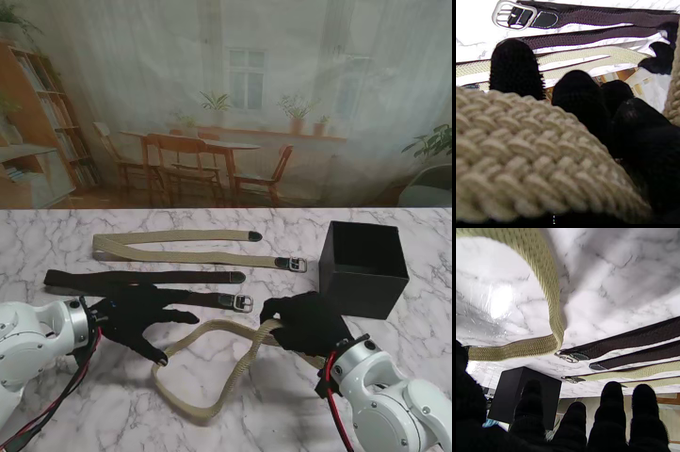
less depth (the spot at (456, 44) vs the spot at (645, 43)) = the spot at (456, 44)
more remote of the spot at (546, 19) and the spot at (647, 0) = the spot at (647, 0)
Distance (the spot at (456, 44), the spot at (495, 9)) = 7.4 cm
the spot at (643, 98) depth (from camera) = 118.6 cm
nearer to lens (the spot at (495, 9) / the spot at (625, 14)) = the spot at (495, 9)
